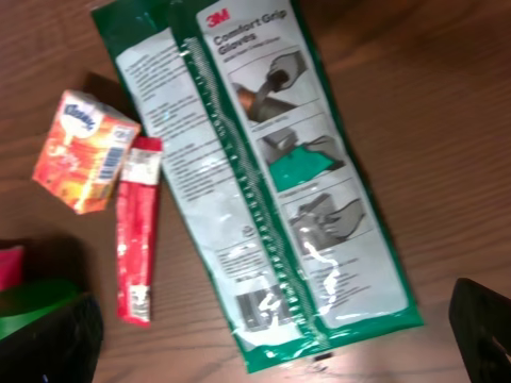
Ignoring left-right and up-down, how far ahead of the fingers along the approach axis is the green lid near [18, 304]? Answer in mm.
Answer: 119
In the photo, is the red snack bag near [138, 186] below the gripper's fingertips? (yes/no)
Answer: No.
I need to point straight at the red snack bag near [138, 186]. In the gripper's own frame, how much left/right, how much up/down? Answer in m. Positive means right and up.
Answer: [-0.10, -0.03]
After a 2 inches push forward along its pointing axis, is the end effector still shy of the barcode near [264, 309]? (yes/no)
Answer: Yes.
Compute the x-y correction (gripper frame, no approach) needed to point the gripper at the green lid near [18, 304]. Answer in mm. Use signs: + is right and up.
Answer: [-182, -109]
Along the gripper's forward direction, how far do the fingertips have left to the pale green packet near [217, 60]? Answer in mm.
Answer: 172
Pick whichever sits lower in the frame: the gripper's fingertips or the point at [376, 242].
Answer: The gripper's fingertips.
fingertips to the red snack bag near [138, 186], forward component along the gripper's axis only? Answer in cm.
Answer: 16
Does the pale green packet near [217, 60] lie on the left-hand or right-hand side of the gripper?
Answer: left
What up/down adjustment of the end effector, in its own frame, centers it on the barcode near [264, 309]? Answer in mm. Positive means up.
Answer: -115
